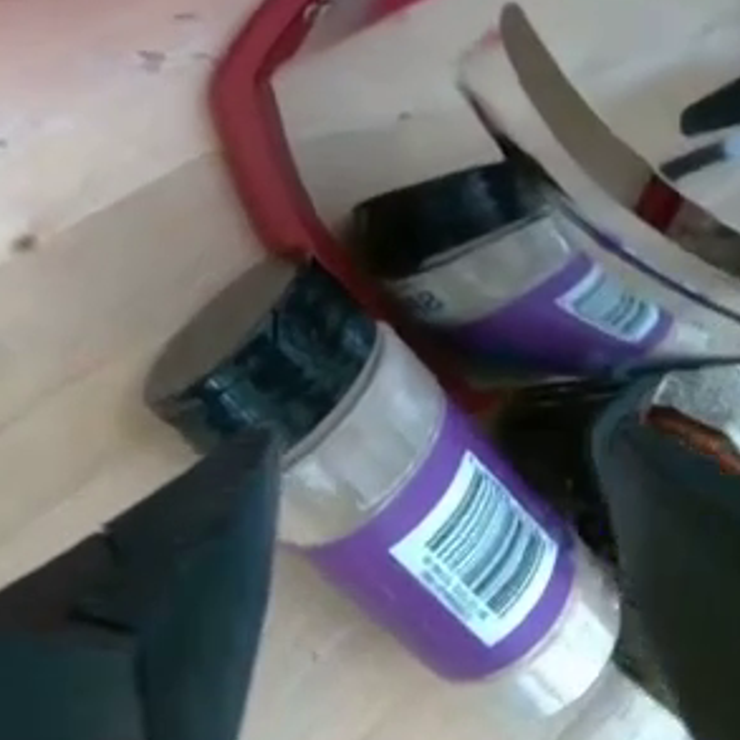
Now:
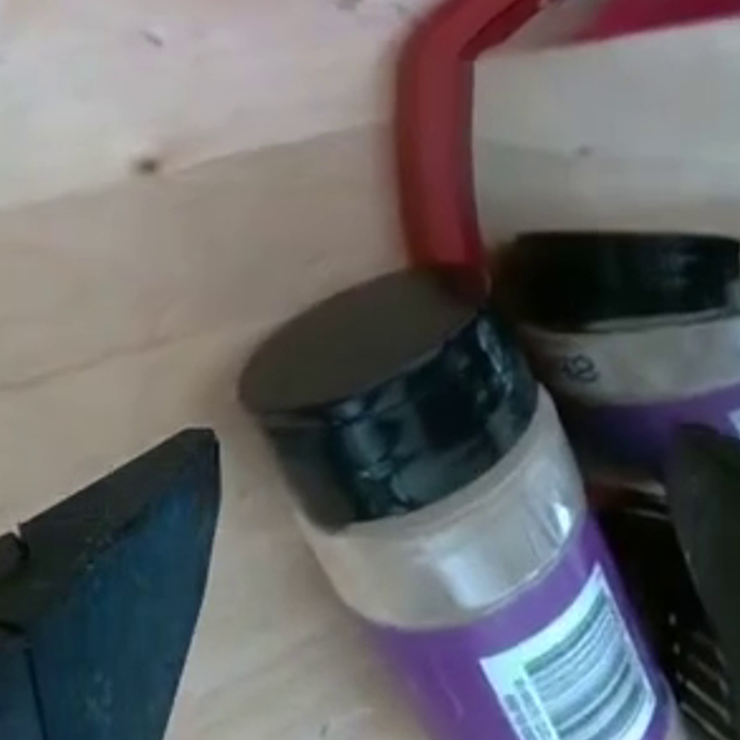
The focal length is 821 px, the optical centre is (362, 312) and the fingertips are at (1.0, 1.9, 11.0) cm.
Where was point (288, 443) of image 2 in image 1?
[186, 424]
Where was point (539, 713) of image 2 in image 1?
[451, 579]
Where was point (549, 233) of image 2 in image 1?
[380, 196]
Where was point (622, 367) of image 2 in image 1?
[459, 290]
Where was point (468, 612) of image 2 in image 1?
[366, 513]
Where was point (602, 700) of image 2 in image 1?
[502, 555]
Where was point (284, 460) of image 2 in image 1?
[189, 439]
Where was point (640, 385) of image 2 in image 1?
[478, 299]
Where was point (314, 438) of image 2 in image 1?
[202, 413]
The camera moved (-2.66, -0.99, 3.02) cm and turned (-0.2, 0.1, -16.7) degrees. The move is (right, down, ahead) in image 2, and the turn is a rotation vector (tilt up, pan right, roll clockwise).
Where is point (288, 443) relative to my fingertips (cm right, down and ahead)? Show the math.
Same point in image 1: (186, 424)
Lens distortion: small
Corrected for the turn = (186, 424) rotated by (0.2, -0.1, 16.7) degrees = (160, 366)
Parallax in x = 160 − 288 = -128 px
Pixels from centre = 160 − 362 = -202 px
Depth = (focal length × move right − pixels from centre × move ahead) ÷ parallax = (821 × (-2.66) − (-202) × 3.02) ÷ (-128) = (-2183.86 − (-610.04)) ÷ (-128) = -1573.82 ÷ (-128) = 12.3 cm
Right of the camera = (x − centre x) × depth ÷ focal length = (288 − 362) × 12.3 ÷ 821 = -1.1 cm
Down from the camera = (y − centre y) × depth ÷ focal length = (443 − 312) × 12.3 ÷ 821 = 2.0 cm
Offset = (right, down, depth) − fingertips = (-1.1, 2.0, 12.3) − (1.0, 1.9, 11.0) = (-2.1, 0.1, 1.3) cm
Between the fingers? maybe
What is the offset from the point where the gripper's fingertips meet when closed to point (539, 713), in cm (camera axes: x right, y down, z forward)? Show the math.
Same point in image 1: (451, 579)
Lens distortion: small
Corrected for the turn = (451, 579) rotated by (0.2, -0.1, 16.7) degrees = (370, 590)
Parallax in x = 370 − 539 = -169 px
Pixels from centre = 370 − 362 = 8 px
Depth = (focal length × move right − pixels from centre × move ahead) ÷ parallax = (821 × (-2.66) − 8 × 3.02) ÷ (-169) = (-2183.86 − 24.16) ÷ (-169) = -2208.02 ÷ (-169) = 13.1 cm
Right of the camera = (x − centre x) × depth ÷ focal length = (539 − 362) × 13.1 ÷ 821 = 2.8 cm
Down from the camera = (y − centre y) × depth ÷ focal length = (713 − 312) × 13.1 ÷ 821 = 6.4 cm
Offset = (right, down, depth) − fingertips = (2.8, 6.4, 13.1) − (1.0, 1.9, 11.0) = (1.8, 4.5, 2.1) cm
Between the fingers? no
